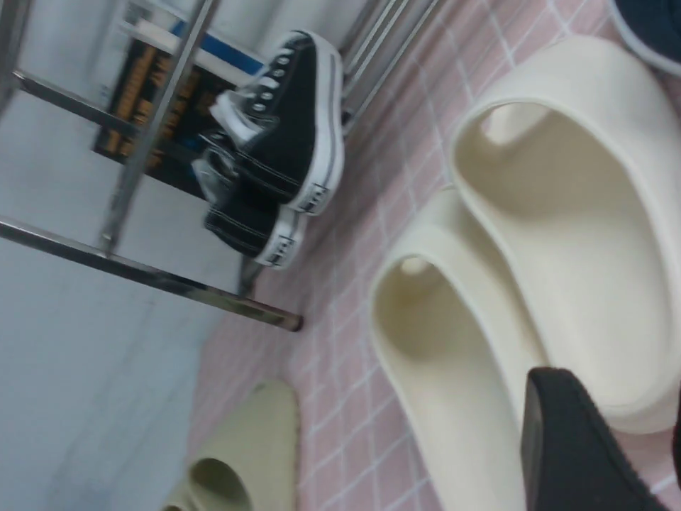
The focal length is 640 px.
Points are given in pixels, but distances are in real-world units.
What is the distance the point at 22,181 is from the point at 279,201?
0.539 m

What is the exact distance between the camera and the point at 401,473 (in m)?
0.447

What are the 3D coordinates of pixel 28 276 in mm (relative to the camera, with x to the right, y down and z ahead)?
(-509, 34, 1065)

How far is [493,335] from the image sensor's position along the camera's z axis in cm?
33.7

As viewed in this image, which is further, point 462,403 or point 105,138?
point 105,138

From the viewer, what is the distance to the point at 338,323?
2.051ft

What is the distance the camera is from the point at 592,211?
1.086 feet

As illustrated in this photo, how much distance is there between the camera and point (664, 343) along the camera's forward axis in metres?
0.270

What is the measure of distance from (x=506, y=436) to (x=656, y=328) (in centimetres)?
11.1

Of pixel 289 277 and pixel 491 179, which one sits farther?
pixel 289 277

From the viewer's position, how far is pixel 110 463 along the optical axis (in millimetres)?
1271

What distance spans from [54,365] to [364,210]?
2.513ft

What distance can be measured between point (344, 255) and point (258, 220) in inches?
3.87

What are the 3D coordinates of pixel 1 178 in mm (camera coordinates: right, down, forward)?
(-495, -112, 954)

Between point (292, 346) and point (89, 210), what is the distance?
1.530 feet

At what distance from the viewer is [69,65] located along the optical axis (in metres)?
0.875

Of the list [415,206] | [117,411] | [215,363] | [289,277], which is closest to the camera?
[415,206]

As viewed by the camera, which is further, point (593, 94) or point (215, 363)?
point (215, 363)

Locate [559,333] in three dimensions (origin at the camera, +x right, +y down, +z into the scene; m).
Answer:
(0.110, 0.039, 0.321)

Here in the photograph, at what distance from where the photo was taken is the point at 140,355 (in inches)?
46.28

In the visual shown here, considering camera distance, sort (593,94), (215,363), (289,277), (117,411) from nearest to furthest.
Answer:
(593,94) < (289,277) < (215,363) < (117,411)

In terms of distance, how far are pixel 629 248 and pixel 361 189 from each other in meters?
0.400

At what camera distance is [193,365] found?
1.159 meters
